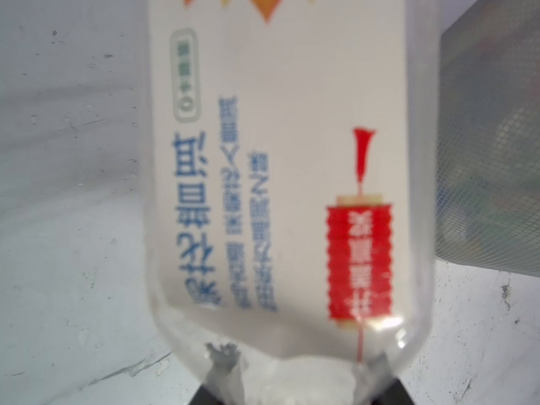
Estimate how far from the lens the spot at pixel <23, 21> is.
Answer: around 21.9 centimeters
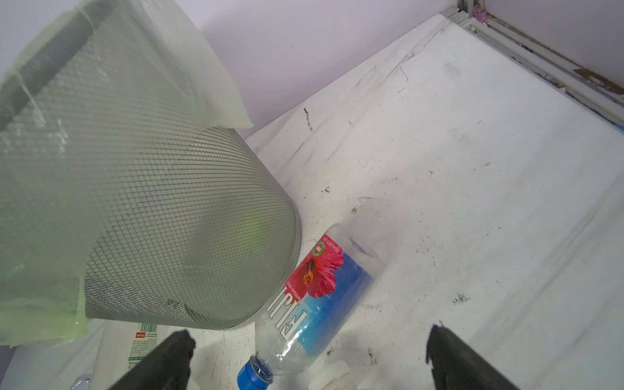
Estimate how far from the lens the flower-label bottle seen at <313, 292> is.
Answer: around 23.4 centimeters
